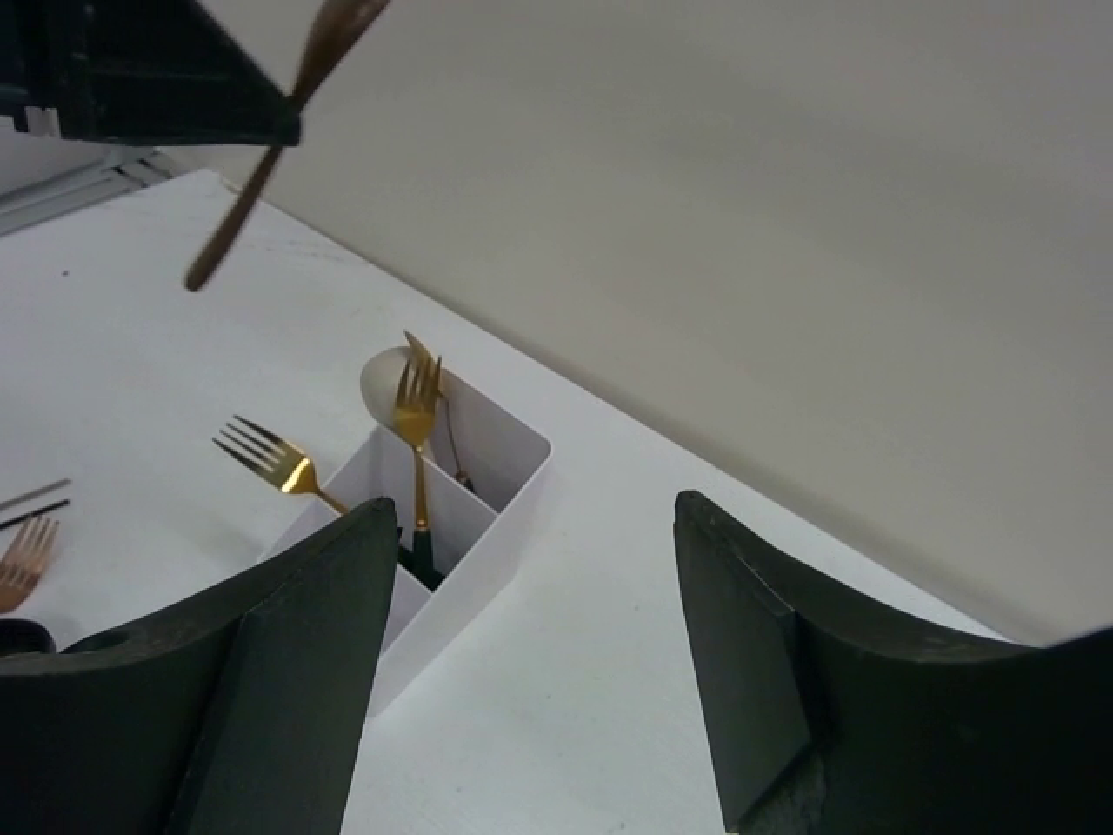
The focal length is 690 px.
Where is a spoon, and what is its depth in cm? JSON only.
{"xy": [334, 42], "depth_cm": 26.8}
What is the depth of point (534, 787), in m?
0.39
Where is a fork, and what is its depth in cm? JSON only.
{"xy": [280, 461], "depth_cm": 37.6}
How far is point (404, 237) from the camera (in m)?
0.65
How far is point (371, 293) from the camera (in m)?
0.66
